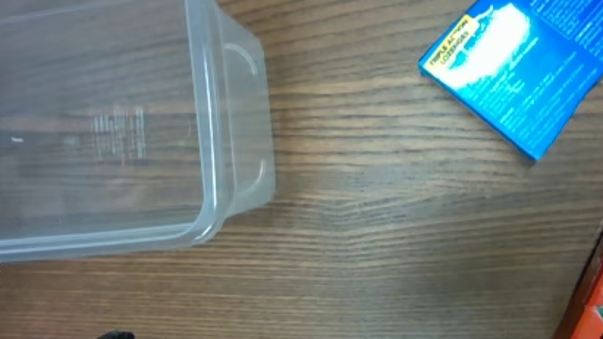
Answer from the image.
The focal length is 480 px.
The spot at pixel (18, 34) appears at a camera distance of 371 millimeters.
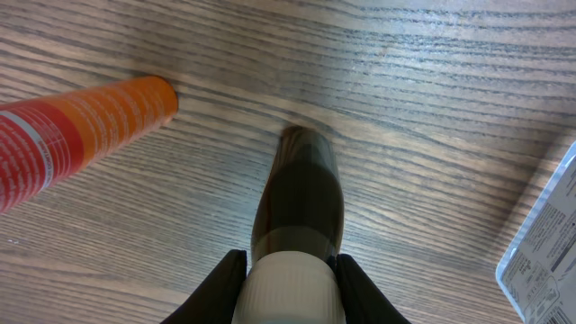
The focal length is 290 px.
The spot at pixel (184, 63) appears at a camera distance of 156 millimeters.
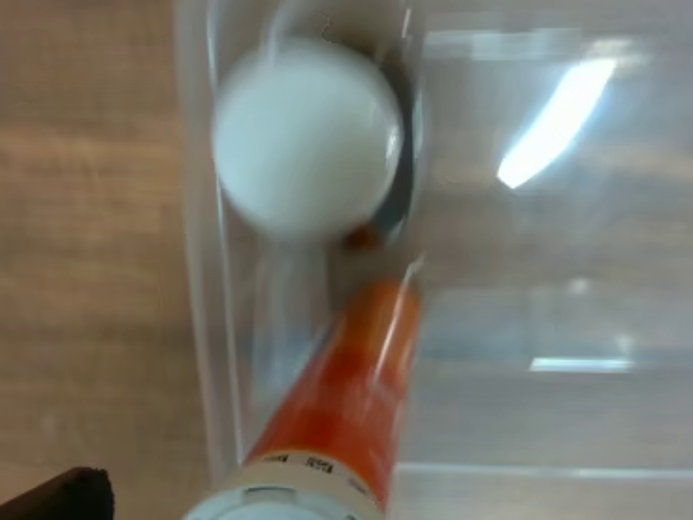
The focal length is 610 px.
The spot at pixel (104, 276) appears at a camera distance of 233 millimeters.
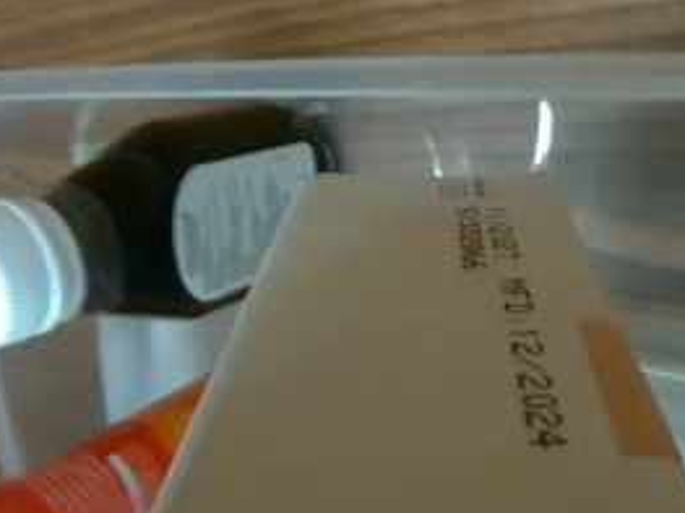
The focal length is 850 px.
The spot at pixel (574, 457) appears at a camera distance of 63 millimeters.
